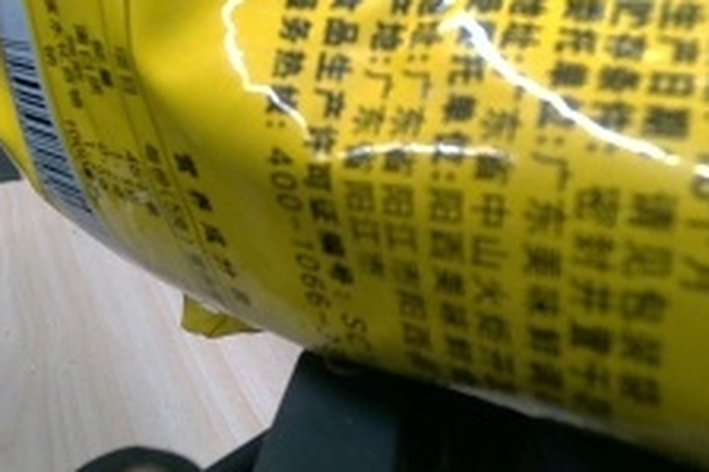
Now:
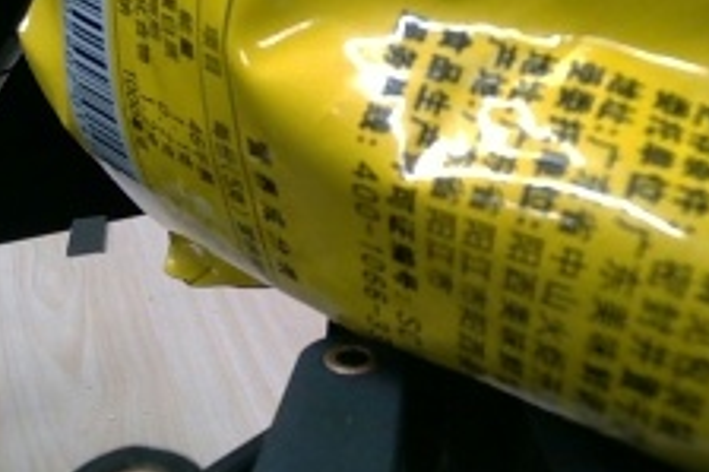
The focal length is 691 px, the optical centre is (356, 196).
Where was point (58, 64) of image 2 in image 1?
moved
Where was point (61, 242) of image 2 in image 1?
out of view
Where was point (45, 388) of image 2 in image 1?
out of view
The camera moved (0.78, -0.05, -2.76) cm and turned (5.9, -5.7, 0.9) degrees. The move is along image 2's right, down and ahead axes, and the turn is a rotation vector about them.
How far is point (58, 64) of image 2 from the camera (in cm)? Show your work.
Same point in image 1: it moved, so can't triangulate
Depth by eye ≈ 8.2 cm
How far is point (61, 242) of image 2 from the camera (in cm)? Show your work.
Same point in image 1: out of view, so can't triangulate
Depth by eye ≈ 42.1 cm
